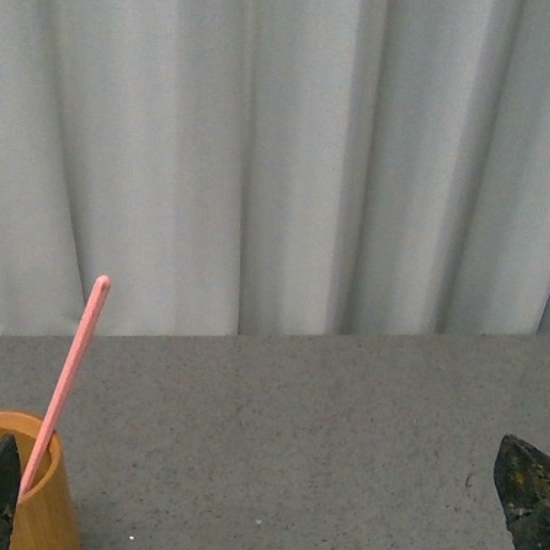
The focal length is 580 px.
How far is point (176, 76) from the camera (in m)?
0.510
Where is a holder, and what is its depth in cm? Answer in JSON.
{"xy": [32, 547], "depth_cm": 30.3}
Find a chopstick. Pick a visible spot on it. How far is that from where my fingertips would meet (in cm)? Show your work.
Where the fingertips would meet: at (244, 450), depth ~ 10.0 cm
Chopstick: at (70, 376), depth ~ 31.1 cm
Forward = object depth - fingertip depth = 31.1 - 10.0 = 21.1 cm
Right of the fingertips ~ -7.7 cm
Down from the fingertips ~ 0.8 cm
Distance = sqrt(forward**2 + right**2 + down**2) = sqrt(21.1**2 + (-7.7)**2 + 0.8**2) = 22.5 cm
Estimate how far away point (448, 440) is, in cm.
50.9
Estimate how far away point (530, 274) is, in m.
0.635
